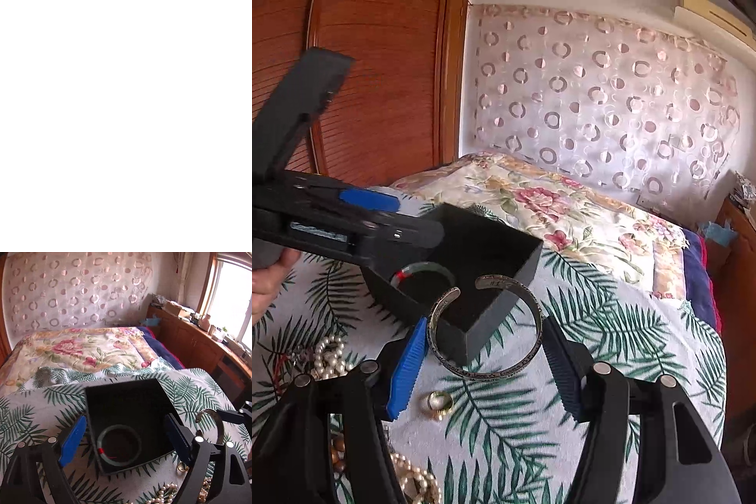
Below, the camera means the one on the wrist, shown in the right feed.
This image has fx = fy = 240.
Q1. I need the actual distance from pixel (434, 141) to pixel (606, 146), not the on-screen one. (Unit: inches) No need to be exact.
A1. 52 inches

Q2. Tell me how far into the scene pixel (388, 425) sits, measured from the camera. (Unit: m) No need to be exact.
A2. 0.13 meters

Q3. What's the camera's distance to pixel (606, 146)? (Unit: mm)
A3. 1671 millimeters

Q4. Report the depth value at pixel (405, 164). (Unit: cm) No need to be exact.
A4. 111 centimeters

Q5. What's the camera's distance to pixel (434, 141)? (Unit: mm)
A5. 1233 millimeters

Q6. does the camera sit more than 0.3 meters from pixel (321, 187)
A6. Nope

